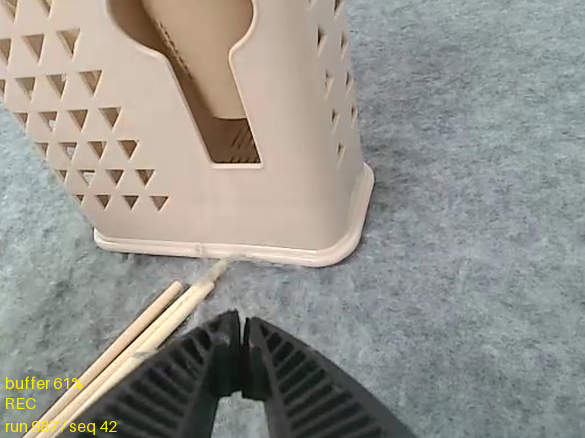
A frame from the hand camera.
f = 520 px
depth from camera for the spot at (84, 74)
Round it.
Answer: 19 centimetres
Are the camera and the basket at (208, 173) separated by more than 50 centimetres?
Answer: no
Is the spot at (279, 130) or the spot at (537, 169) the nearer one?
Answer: the spot at (279, 130)
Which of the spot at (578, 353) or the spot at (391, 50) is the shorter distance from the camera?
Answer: the spot at (578, 353)
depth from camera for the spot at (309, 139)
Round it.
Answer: 19 centimetres
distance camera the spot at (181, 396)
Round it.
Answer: 10 centimetres
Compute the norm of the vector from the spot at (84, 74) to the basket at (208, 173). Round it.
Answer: 6 centimetres
